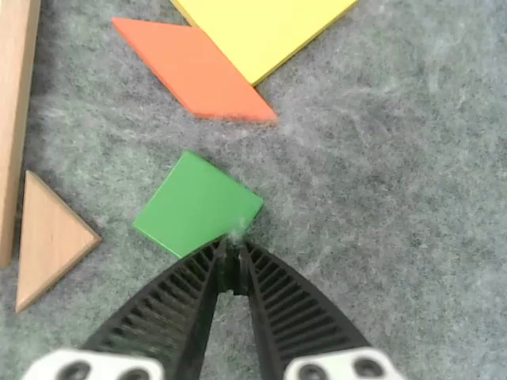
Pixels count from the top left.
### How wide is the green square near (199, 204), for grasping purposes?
Somewhere near 3.0 cm.

